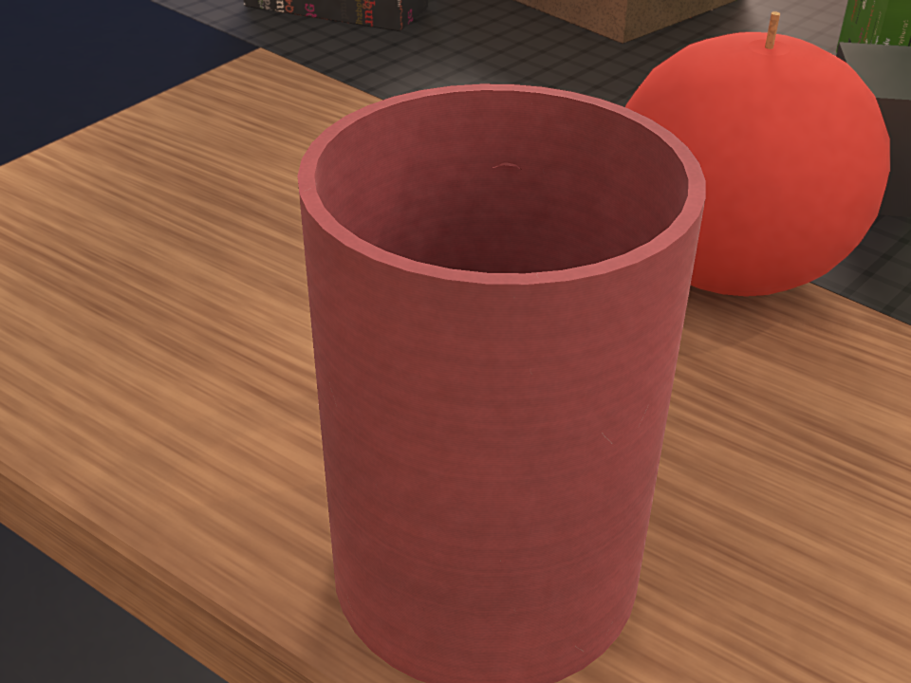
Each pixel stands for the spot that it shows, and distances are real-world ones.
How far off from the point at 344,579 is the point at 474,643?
34 mm

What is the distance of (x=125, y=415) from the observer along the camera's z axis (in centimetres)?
30.0

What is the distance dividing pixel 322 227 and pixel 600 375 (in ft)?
0.173

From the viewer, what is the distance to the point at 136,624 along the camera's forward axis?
1.324 m

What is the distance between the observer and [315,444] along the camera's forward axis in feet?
0.957

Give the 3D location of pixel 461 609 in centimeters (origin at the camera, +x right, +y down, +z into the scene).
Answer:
(0.1, 5.4, 21.4)

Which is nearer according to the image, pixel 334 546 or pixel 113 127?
pixel 334 546

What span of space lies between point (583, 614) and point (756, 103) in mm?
156

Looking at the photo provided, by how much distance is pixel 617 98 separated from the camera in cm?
46.5

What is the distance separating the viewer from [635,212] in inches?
8.62

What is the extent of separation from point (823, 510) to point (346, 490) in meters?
0.131

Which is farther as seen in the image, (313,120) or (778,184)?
(313,120)

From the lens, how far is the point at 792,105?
29.8cm

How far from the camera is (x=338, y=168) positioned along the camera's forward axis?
20.8cm

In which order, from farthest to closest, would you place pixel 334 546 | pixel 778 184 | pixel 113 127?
pixel 113 127 → pixel 778 184 → pixel 334 546

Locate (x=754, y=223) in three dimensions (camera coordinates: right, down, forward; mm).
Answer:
(85, -33, 303)

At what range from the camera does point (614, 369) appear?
182 millimetres

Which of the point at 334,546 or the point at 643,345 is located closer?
the point at 643,345

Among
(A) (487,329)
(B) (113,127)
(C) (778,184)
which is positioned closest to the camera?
(A) (487,329)

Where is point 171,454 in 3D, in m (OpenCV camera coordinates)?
(-0.077, 0.031, 0.288)

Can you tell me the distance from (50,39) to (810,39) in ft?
8.684

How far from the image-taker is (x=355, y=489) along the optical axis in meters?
0.210

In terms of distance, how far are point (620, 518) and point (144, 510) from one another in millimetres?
127
